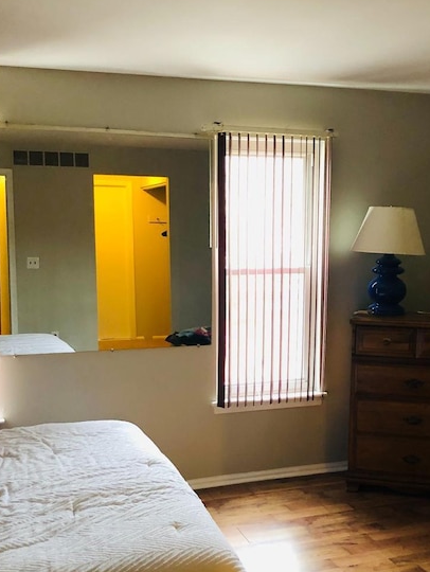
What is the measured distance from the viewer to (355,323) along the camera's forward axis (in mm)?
3742

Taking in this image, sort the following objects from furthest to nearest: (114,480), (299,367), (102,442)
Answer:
(299,367)
(102,442)
(114,480)

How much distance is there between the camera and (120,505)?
2.11m

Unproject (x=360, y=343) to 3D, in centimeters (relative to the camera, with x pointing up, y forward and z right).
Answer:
(-32, 374, 82)

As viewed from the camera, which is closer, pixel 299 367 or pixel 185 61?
pixel 185 61

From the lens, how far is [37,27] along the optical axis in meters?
2.83

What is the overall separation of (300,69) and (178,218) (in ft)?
3.31

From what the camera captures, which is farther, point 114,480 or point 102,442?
point 102,442

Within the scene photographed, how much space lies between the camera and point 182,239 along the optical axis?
3804 millimetres

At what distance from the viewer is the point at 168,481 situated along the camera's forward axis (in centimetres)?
232

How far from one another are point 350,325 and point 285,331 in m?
0.40

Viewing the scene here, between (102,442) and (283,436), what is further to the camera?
(283,436)

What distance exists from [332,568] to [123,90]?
8.59ft

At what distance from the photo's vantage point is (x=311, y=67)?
3491 mm

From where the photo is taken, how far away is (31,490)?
7.48ft

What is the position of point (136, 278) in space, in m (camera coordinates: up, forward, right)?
(0.04, 3.73, -0.43)

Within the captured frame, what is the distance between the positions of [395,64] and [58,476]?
2.47m

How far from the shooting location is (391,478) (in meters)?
3.74

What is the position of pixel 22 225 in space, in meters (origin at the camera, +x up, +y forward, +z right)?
(0.31, 3.55, -0.98)

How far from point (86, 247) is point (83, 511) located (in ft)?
6.00

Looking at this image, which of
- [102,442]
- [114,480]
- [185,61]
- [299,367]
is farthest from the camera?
[299,367]

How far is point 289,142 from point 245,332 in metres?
1.11

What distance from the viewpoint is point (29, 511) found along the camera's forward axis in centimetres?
212
